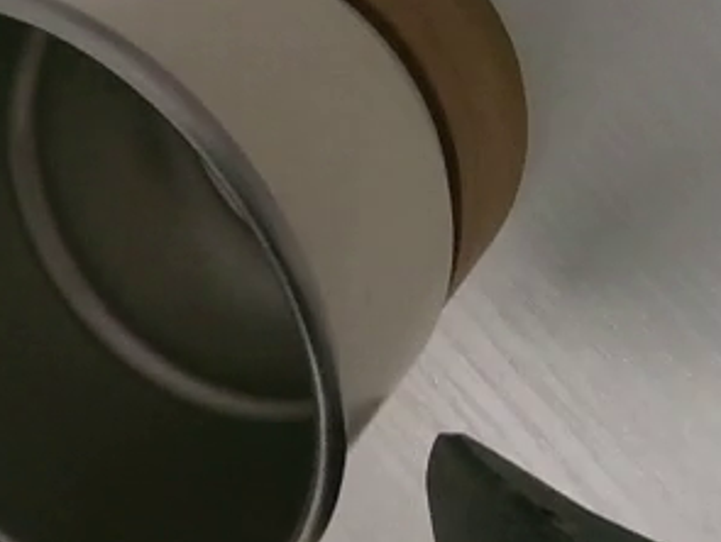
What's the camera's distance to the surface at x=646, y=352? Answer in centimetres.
Somewhere near 16.5 cm.
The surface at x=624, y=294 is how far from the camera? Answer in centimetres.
The surface at x=624, y=294 sits about 16.2 cm away.
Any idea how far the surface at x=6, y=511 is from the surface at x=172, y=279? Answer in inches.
approx 2.0 in
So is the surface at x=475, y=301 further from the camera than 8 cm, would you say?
Yes.
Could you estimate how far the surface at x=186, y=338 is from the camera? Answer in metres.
Looks like 0.160 m.
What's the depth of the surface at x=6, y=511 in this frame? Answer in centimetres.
About 12.6 cm from the camera.
